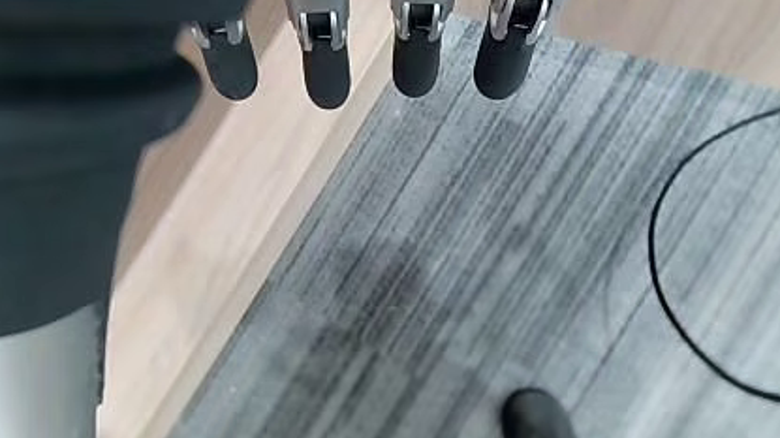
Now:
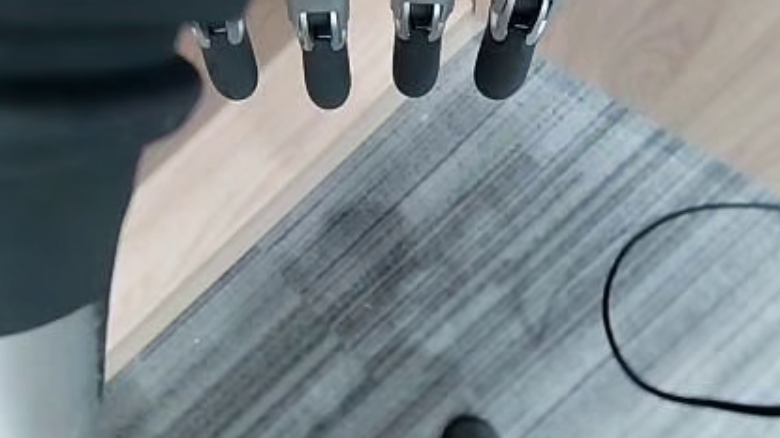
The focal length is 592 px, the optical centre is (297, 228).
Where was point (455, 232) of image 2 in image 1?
[458, 212]
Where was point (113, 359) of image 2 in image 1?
[156, 428]
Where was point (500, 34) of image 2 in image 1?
on the gripper
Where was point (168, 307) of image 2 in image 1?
[196, 360]
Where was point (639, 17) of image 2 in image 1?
out of view
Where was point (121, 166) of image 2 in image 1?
on the gripper
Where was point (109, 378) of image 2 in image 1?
out of view
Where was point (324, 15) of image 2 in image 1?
on the gripper
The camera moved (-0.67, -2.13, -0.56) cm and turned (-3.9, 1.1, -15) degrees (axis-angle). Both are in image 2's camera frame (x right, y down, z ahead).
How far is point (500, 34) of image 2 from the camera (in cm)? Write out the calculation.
Same point in image 1: it moves with the camera, so can't triangulate
Estimated depth ~ 15.4 cm
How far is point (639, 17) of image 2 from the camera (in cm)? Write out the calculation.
Same point in image 1: out of view, so can't triangulate
Estimated depth ~ 46.9 cm
